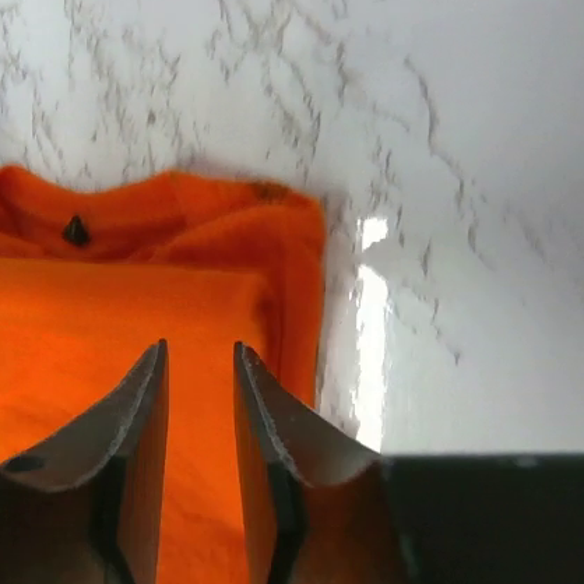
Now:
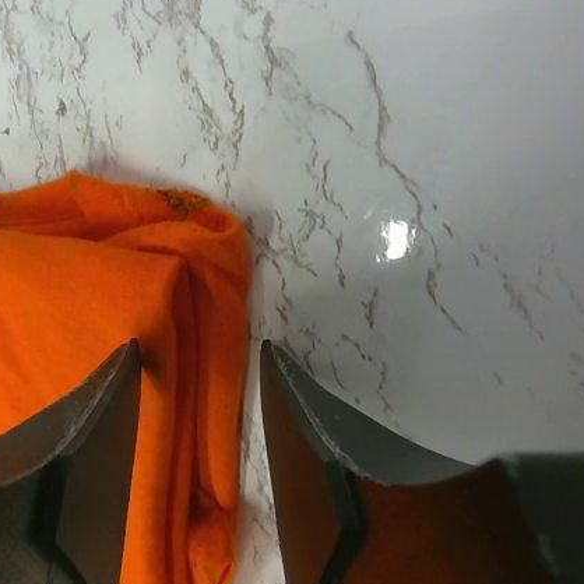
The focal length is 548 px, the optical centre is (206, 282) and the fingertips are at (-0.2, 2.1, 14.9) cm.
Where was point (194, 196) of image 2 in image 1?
[277, 185]
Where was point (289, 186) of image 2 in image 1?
[358, 172]
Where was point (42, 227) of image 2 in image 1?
[134, 219]
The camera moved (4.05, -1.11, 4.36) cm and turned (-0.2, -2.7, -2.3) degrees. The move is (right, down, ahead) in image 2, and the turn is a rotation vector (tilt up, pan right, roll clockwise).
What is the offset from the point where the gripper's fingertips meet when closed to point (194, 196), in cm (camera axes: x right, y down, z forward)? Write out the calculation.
Same point in image 1: (277, 185)
Lens distortion: small
With the camera's turn undone = (277, 185) rotated by (0.2, 2.7, 2.3) degrees = (307, 186)
Parallax in x = 307 - 194 = 113 px
Pixels from centre = 307 - 206 = 101 px
Depth = (focal length * move right - pixels from centre * move ahead) / parallax = (548 * 4.05 - 101 * 4.36) / 113 = (2219.4 - 440.36) / 113 = 1779.04 / 113 = 15.7 cm
Right of the camera = (x - centre x) * depth / focal length = (194 - 206) * 15.7 / 548 = -0.3 cm
Down from the camera = (y - centre y) * depth / focal length = (196 - 282) * 15.7 / 548 = -2.5 cm
Offset = (right, down, depth) - fingertips = (-0.3, -2.5, 15.7) - (-0.2, 2.1, 14.9) = (-0.1, -4.6, 0.8) cm
Is that point where the fingertips would close? no
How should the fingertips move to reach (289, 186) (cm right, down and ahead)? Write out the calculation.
Same point in image 1: (358, 172)
Lens distortion: small
With the camera's turn undone = (358, 172) rotated by (0.2, 2.7, 2.3) degrees = (391, 175)
Parallax in x = 391 - 289 = 102 px
Pixels from centre = 391 - 206 = 185 px
Depth = (focal length * move right - pixels from centre * move ahead) / parallax = (548 * 4.05 - 185 * 4.36) / 102 = (2219.4 - 806.6) / 102 = 1412.8 / 102 = 13.9 cm
Right of the camera = (x - centre x) * depth / focal length = (289 - 206) * 13.9 / 548 = 2.1 cm
Down from the camera = (y - centre y) * depth / focal length = (186 - 282) * 13.9 / 548 = -2.4 cm
Offset = (right, down, depth) - fingertips = (2.1, -2.4, 13.9) - (-0.2, 2.1, 14.9) = (2.3, -4.5, -1.0) cm
Is that point where the fingertips would close? no
